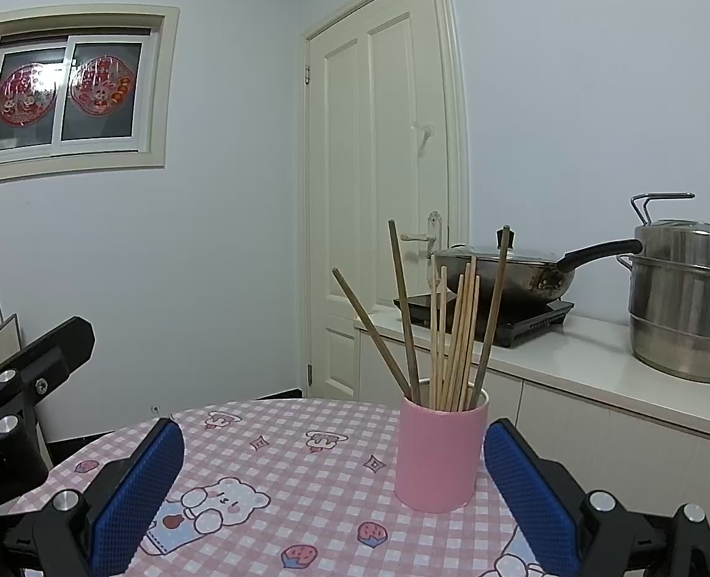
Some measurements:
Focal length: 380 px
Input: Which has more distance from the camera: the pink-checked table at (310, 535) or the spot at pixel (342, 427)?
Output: the spot at pixel (342, 427)
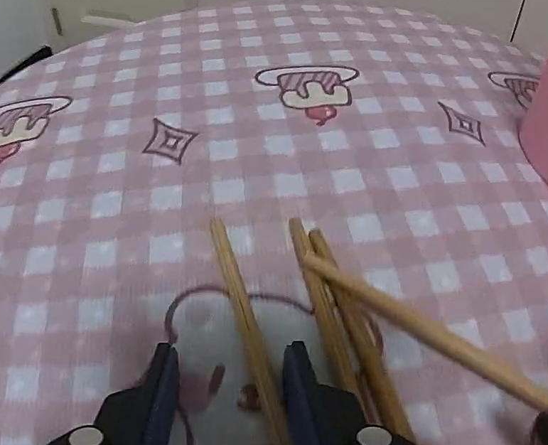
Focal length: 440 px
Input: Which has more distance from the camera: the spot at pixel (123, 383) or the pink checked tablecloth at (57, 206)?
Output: the pink checked tablecloth at (57, 206)
